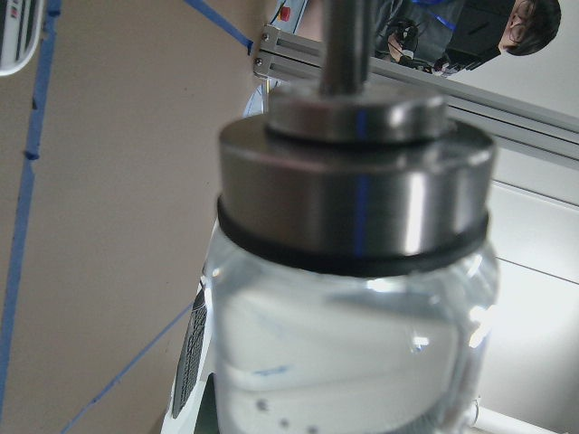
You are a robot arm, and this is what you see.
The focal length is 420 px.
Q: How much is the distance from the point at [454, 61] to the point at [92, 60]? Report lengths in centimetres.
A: 113.4
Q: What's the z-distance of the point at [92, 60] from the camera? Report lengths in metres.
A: 0.261
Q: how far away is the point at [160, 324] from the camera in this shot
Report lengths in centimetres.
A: 55.5
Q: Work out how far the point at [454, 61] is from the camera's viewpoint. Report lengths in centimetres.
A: 117.3
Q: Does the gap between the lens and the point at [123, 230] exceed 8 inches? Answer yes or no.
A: yes
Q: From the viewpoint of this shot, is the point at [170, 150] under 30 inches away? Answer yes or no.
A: yes
